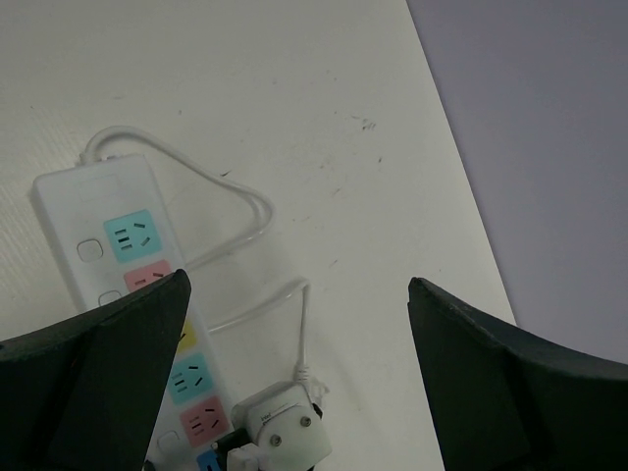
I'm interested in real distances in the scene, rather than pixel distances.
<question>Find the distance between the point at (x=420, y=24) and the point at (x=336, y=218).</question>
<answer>about 33.0cm</answer>
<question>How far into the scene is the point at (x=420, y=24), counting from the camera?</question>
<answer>about 55.6cm</answer>
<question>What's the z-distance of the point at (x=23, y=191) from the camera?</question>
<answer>about 28.6cm</answer>
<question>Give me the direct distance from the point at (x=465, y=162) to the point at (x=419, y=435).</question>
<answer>about 42.2cm</answer>
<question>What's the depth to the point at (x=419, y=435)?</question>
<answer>about 54.4cm</answer>
